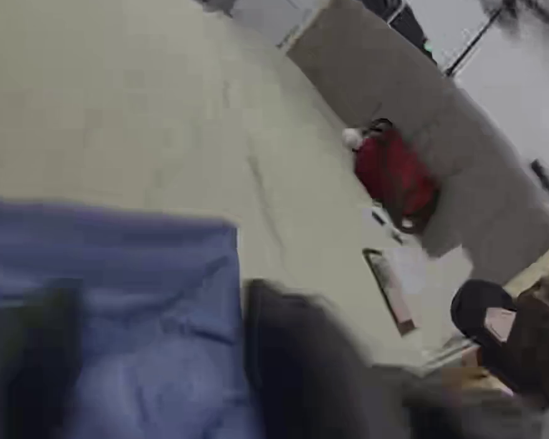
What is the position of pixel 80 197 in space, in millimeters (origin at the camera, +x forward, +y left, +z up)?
(235, 142, 12)

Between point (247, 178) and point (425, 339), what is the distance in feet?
1.650

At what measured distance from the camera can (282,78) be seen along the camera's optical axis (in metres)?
1.021

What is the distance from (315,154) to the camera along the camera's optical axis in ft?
2.571

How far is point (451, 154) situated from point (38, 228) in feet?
3.319

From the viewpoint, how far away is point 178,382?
151 mm

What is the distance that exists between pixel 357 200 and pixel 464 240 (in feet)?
1.183

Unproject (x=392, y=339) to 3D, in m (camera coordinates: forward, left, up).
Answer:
(0.549, -0.195, -0.194)

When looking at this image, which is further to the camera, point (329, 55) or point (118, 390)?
point (329, 55)

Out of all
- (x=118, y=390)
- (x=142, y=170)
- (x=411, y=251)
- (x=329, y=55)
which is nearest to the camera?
(x=118, y=390)

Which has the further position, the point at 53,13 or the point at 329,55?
the point at 329,55

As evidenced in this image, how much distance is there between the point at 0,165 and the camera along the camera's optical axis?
0.615 ft

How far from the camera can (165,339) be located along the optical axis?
16.1cm

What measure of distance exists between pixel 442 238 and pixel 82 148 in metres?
0.931

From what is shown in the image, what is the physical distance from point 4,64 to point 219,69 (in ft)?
1.553

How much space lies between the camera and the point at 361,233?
2.291 ft

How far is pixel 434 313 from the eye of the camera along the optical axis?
0.801 m

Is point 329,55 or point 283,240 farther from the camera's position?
point 329,55

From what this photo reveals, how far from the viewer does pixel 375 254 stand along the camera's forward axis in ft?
2.237

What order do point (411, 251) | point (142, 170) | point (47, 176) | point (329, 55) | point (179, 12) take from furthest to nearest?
point (329, 55) > point (411, 251) > point (179, 12) > point (142, 170) > point (47, 176)

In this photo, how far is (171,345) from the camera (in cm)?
16.1

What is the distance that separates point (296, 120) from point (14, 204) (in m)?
0.727

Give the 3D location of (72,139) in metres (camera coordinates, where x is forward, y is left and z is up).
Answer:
(0.257, 0.168, 0.063)
